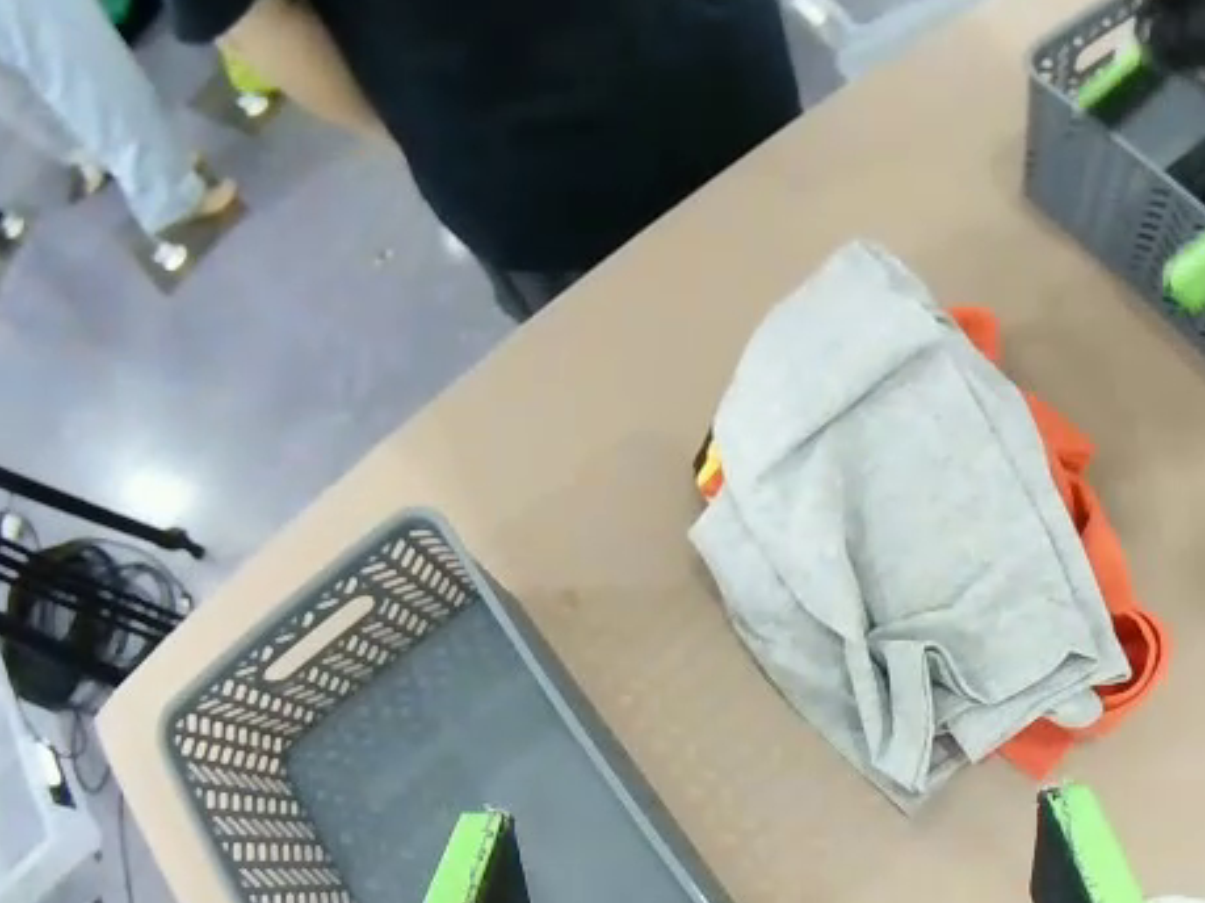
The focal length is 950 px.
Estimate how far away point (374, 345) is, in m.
1.75
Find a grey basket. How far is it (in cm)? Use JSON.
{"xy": [402, 699], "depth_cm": 58.7}
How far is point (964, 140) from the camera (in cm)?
66.6
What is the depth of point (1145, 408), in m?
0.58
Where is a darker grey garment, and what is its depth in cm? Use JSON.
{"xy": [886, 542], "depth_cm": 49.6}
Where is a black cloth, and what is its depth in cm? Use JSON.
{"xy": [565, 56], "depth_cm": 61.4}
